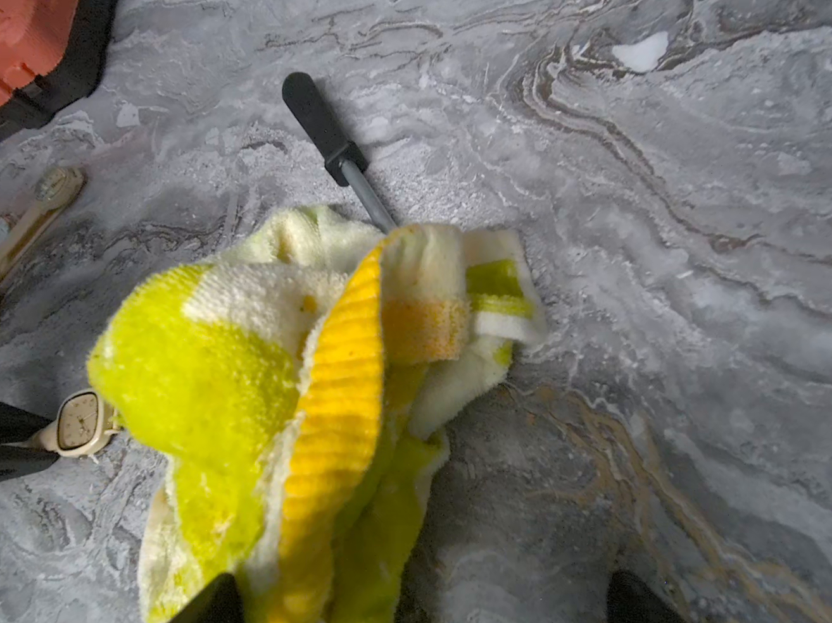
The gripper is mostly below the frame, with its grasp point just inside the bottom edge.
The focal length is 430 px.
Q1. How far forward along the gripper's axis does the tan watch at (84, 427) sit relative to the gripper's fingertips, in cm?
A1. 13.0 cm more.

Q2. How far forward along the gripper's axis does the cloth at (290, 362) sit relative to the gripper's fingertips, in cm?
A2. 4.1 cm more.

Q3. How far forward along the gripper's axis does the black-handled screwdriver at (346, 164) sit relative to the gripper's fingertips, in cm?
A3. 17.0 cm more.

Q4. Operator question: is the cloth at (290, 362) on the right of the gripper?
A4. no

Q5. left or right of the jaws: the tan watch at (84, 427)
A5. Pretty sure it's left.

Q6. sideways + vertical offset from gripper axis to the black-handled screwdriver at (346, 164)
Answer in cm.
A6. Go 4.3 cm to the left and 7.3 cm up.

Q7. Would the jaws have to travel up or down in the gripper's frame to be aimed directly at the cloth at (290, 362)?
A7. In the gripper's frame, pointing straight at the cloth at (290, 362) requires the gripper to move up.

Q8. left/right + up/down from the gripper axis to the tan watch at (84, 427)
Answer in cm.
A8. The alignment correction needed for the tan watch at (84, 427) in the tool frame is 19.1 cm to the left and 5.0 cm down.

